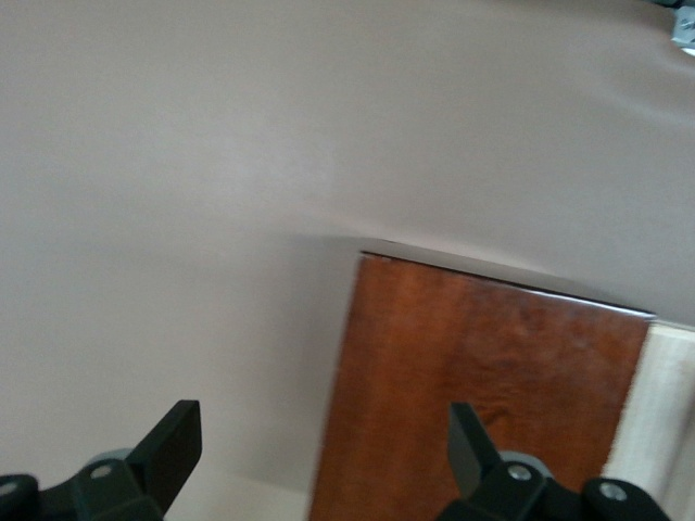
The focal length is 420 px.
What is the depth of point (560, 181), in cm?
54.8
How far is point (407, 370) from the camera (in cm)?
38.7
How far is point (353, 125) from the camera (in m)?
0.58
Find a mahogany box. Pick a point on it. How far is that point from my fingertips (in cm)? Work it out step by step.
Where the fingertips would meet: pixel (324, 424), depth ≈ 16.4 cm
Mahogany box: pixel (489, 370), depth ≈ 37.7 cm
Forward = object depth − fingertip depth = 37.7 − 16.4 = 21.3 cm
Right of the fingertips ≈ 13.4 cm
Down from the fingertips ≈ 3.3 cm
Total distance = √(forward² + right² + down²) = √(21.3² + 13.4² + 3.3²) = 25.4 cm
